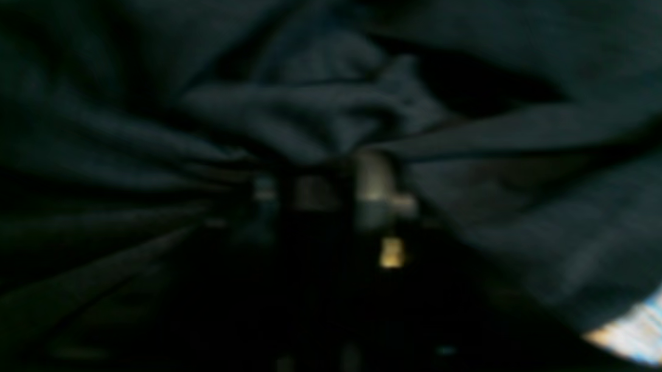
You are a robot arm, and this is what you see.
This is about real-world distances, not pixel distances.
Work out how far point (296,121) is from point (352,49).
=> 3.7 centimeters
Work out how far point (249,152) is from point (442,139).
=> 6.9 centimeters
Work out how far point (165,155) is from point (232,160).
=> 2.6 centimeters
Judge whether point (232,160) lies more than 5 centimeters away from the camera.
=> yes
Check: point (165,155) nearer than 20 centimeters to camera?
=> yes
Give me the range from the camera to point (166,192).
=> 12.1 centimeters
